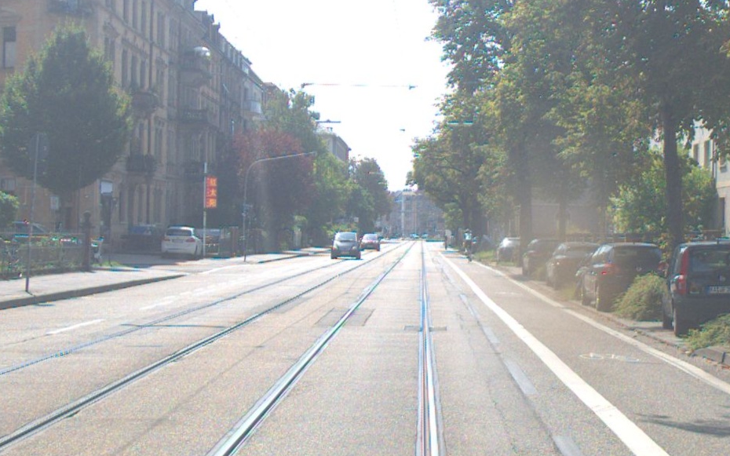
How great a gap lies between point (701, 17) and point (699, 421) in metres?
14.4

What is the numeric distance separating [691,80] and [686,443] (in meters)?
14.7

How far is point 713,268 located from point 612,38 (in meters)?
5.92

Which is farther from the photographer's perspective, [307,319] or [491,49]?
[491,49]

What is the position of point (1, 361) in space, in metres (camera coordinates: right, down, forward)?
(-4.20, 1.47, 14.89)

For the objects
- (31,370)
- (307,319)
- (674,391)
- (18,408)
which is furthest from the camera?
(307,319)

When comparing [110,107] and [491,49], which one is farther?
[491,49]

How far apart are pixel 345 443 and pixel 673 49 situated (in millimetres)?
16173

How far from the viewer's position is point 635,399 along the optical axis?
1231 cm

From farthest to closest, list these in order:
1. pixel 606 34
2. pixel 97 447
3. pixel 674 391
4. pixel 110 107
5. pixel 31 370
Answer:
pixel 110 107
pixel 606 34
pixel 31 370
pixel 674 391
pixel 97 447

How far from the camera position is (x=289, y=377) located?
13.8 meters

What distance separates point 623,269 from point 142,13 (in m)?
54.0

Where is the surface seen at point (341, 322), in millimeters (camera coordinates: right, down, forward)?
(-397, 1575, 22050)

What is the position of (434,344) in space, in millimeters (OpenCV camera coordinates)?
(975, 1562, 17791)

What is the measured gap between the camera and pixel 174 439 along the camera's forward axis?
31.7 ft

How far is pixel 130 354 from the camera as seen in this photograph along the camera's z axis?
1572 cm

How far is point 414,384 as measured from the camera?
1309cm

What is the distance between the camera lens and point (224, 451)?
9118mm

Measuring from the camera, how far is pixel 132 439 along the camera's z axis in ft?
31.3

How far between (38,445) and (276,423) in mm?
2075

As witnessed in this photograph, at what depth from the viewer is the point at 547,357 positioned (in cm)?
1633

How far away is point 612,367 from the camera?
15.4 meters

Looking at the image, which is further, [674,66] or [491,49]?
[491,49]
